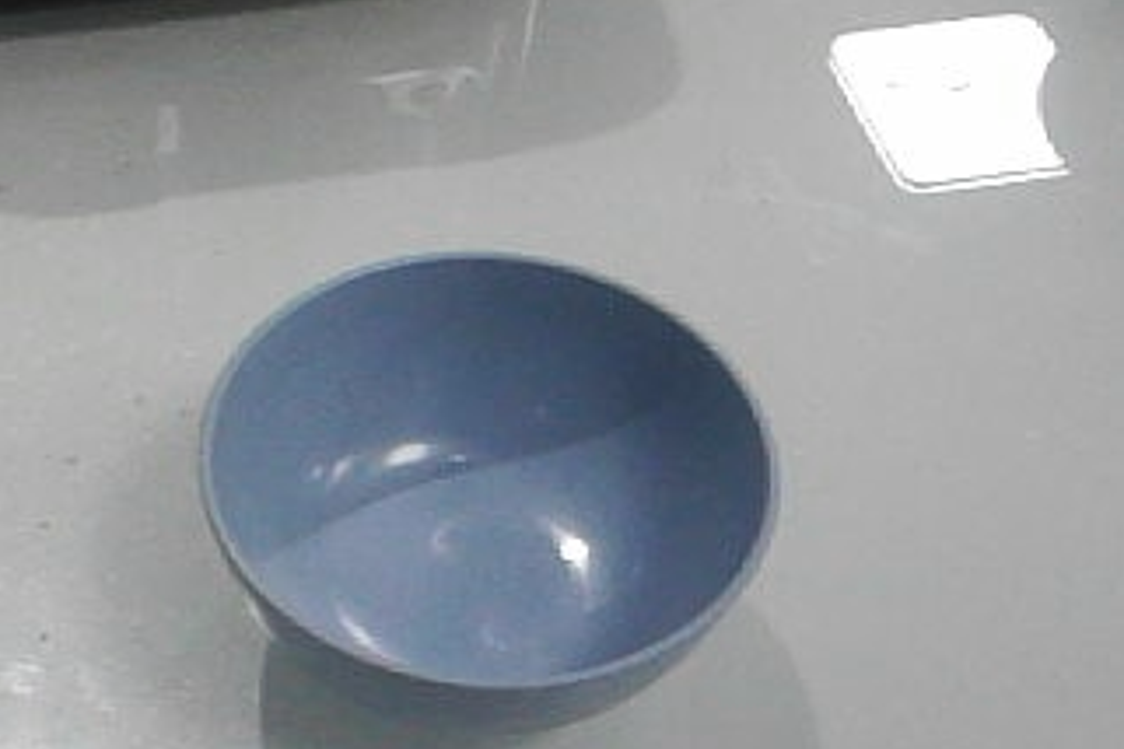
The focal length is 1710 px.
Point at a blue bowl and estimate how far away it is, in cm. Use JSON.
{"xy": [491, 484], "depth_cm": 45.8}
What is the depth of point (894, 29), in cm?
58.9
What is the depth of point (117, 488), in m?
0.465
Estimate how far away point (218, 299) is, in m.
0.511
